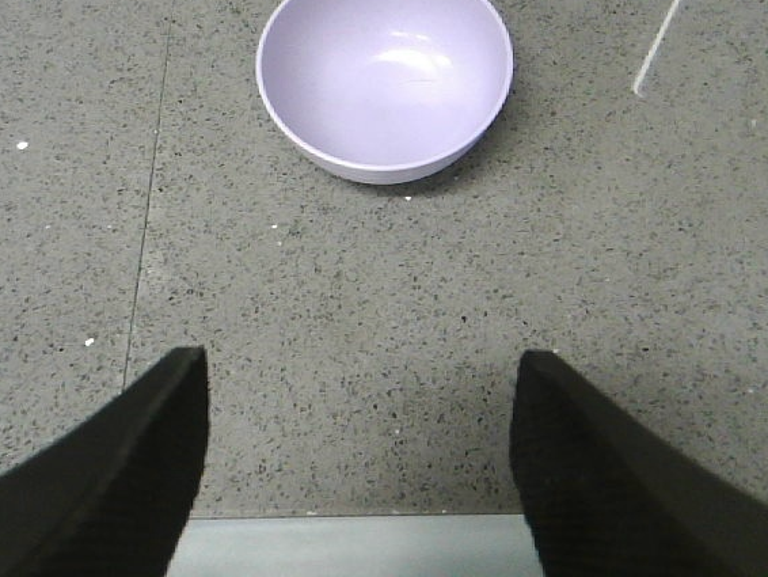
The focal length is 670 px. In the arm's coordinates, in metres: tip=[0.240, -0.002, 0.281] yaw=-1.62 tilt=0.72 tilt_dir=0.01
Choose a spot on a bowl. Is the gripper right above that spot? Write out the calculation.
Bowl: pixel (386, 61)
Where the gripper would land: (379, 449)
Gap right in the image ≈ 0.002 m
Gap up in the image ≈ 0.218 m
Image right, in the arm's axes = (cos(yaw), sin(yaw)) = (cos(-1.62), sin(-1.62)) = (-0.049, -0.999)
Image up, in the arm's axes = (-sin(yaw), cos(yaw)) = (0.999, -0.049)
Move = gap right × image right + gap up × image up = 0.002 × (-0.049, -0.999) + 0.218 × (0.999, -0.049) = (0.218, -0.013) m
Goal = tip + move = (0.240, -0.002) + (0.218, -0.013) = (0.458, -0.015) m
Distance to move = √(0.218² + (-0.013)²) = 0.218 m
Lined up (within 0.02 m)? 0.218 ≥ 0.02, so no
